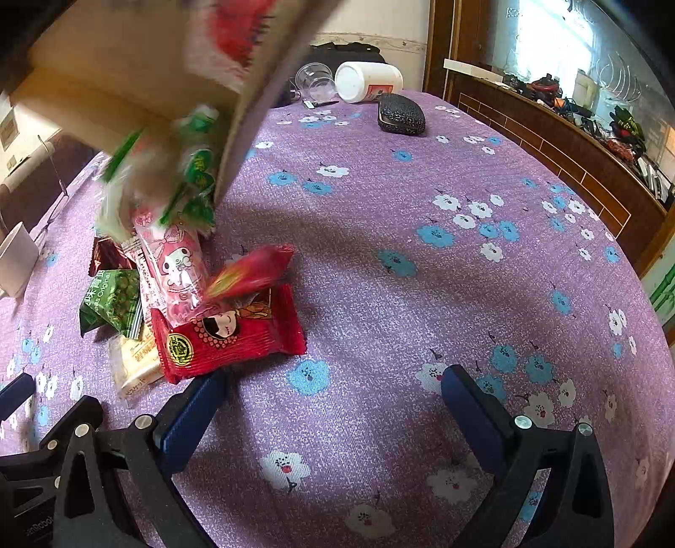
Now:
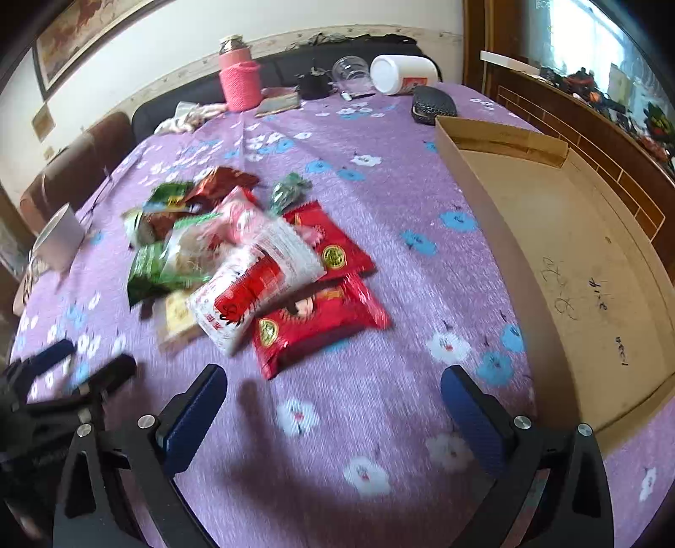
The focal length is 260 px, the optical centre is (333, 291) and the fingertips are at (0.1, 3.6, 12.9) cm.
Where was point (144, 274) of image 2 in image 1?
[93, 306]
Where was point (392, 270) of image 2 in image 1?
[370, 295]
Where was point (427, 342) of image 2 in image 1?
[417, 374]
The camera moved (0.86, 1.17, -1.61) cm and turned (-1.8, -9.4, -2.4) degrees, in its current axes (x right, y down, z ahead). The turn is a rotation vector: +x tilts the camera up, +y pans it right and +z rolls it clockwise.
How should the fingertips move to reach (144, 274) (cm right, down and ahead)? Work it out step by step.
Same point in image 1: (93, 306)
Lens distortion: too large to triangulate
Estimated depth ≈ 14.2 cm
Right of the camera ≈ -12.9 cm
Down from the camera ≈ -1.2 cm
From the fingertips = (right, down, depth) - fingertips = (-12.9, -1.2, 14.2) - (0.1, 3.6, 12.9) = (-13.0, -4.8, 1.3) cm
Between the fingers? no
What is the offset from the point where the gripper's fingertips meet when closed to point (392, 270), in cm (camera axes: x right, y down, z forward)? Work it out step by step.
Same point in image 1: (370, 295)
Lens distortion: small
Without the rotation = (370, 295) rotated by (1.8, 9.4, 2.4) degrees = (415, 289)
Parallax in x = 415 - 392 = 23 px
Pixels from centre = 415 - 333 = 82 px
Depth = (focal length · move right - pixels from centre · move ahead) / parallax = (260 · 0.86 - 82 · (-1.61)) / 23 = (223.6 - (-132.02)) / 23 = 355.62 / 23 = 15.5 cm
Right of the camera = (x - centre x) · depth / focal length = (392 - 333) · 15.5 / 260 = 3.5 cm
Down from the camera = (y - centre y) · depth / focal length = (270 - 291) · 15.5 / 260 = -1.3 cm
From the fingertips = (right, down, depth) - fingertips = (3.5, -1.3, 15.5) - (0.1, 3.6, 12.9) = (3.4, -4.9, 2.6) cm
Between the fingers? no
